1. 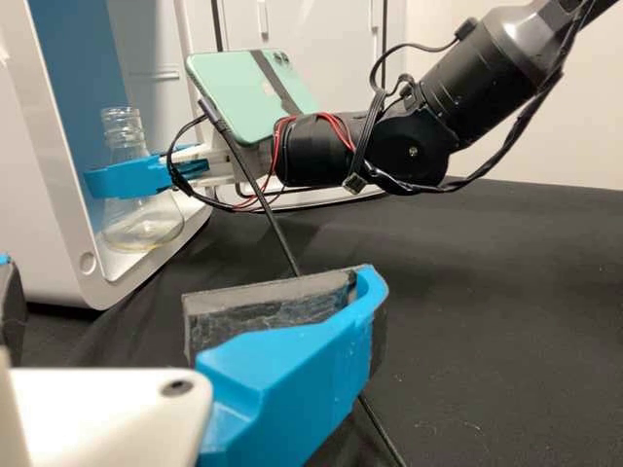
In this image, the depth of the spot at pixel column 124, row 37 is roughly 494 mm.
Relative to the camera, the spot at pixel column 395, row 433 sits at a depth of 271 mm.
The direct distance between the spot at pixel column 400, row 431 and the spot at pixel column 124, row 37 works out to 486 mm.
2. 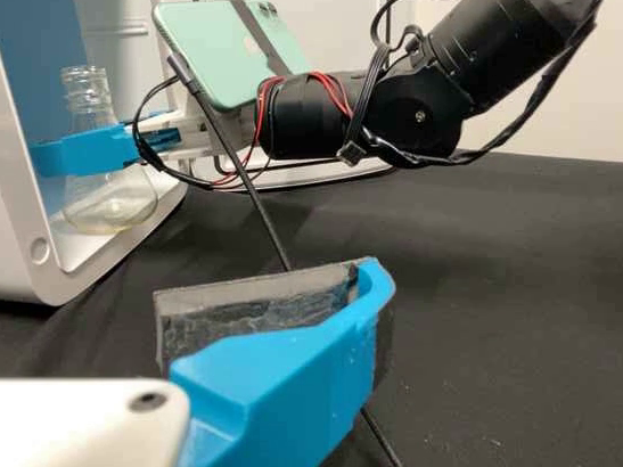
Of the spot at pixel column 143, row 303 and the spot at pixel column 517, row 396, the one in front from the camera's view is the spot at pixel column 517, row 396.
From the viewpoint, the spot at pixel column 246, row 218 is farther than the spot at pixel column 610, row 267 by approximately 111 mm.
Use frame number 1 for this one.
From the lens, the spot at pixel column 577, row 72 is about 582 mm away.
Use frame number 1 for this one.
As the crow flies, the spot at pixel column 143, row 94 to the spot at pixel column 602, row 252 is 538 mm.
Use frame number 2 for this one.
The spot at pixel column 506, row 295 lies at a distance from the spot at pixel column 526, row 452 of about 146 mm.
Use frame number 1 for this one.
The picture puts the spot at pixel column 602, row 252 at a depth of 461 mm.
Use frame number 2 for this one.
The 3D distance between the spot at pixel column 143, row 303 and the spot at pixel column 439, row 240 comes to 268 mm.
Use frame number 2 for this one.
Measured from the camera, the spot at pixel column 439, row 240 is 477 mm away.
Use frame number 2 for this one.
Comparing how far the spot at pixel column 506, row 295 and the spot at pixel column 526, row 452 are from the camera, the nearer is the spot at pixel column 526, row 452.
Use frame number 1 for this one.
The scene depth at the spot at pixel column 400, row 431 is 273 mm.
